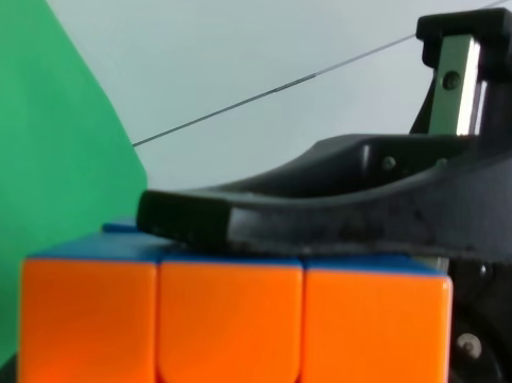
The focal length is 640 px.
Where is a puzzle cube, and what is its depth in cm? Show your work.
Location: (227, 358)
Opposite edges: (20, 340), (447, 340)
Apparent span = 447 − 20 = 427 px
Actual span ≈ 5.2 cm
Distance from the camera = focal length × actual span ÷ apparent span = 640 × 5.2 ÷ 427 = 7.8 cm
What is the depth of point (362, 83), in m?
0.687
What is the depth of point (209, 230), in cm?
8.6
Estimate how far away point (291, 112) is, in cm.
70.8
